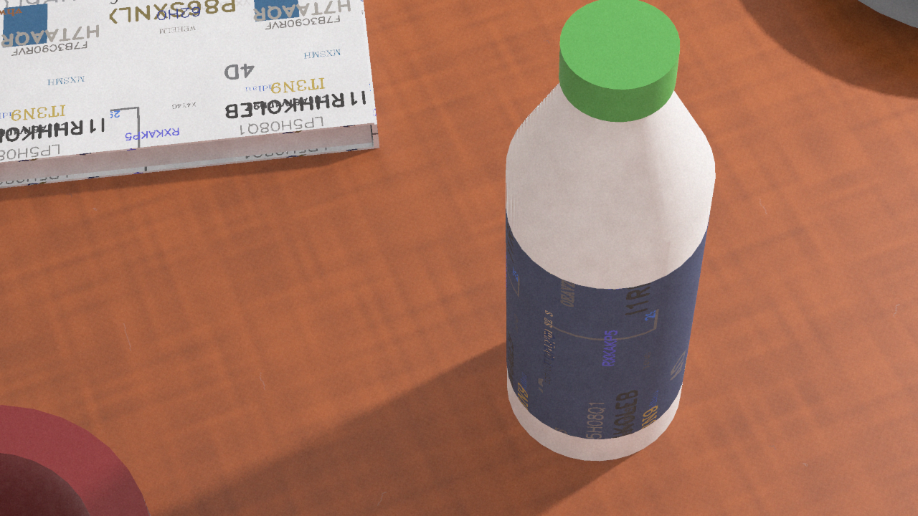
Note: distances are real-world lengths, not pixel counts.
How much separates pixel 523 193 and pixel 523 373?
8.9cm

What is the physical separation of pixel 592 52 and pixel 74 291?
9.67 inches

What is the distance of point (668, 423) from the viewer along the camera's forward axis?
1.893 ft

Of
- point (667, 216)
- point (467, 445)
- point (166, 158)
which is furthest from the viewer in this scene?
point (166, 158)

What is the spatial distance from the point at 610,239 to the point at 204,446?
0.580ft

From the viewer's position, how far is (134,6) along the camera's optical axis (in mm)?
665

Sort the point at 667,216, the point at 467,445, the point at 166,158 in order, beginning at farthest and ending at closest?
the point at 166,158
the point at 467,445
the point at 667,216

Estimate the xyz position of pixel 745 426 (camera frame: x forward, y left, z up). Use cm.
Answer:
(57.7, -9.3, -5.5)

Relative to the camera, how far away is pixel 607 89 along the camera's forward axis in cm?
43.7

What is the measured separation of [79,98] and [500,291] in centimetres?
16.9

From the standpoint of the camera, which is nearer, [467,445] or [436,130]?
[467,445]

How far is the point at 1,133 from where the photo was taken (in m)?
0.633

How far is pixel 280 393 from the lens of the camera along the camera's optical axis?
58.8 cm

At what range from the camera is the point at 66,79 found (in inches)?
25.42

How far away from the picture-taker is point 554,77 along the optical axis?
0.660 m

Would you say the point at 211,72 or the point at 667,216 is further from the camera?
the point at 211,72

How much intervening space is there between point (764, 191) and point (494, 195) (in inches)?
3.75

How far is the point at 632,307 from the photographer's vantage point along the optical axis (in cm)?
49.5

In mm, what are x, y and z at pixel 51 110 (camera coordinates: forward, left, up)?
(638, 146, 53)

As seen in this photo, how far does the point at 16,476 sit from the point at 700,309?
230mm

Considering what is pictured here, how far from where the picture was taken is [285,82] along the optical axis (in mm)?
642

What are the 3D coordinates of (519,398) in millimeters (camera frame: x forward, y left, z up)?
(566, -19, -45)
